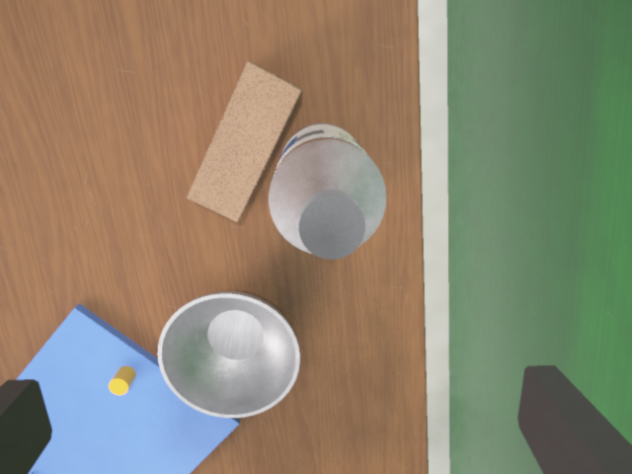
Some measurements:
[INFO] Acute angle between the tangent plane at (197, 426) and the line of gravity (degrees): 90
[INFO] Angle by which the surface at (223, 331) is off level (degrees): 0
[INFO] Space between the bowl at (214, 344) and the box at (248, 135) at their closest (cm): 5.8
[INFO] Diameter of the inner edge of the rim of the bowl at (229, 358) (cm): 10.9
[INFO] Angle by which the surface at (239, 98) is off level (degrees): 0
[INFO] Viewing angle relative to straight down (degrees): 18
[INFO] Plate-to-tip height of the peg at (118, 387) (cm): 2.0
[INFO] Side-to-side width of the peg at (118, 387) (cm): 1.7
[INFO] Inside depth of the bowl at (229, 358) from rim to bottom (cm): 3.8
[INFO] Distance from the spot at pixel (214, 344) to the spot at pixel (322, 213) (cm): 25.9
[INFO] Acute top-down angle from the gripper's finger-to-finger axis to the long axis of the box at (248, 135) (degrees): 61
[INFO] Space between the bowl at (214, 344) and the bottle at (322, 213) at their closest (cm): 7.9
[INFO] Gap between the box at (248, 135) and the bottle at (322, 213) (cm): 0.7
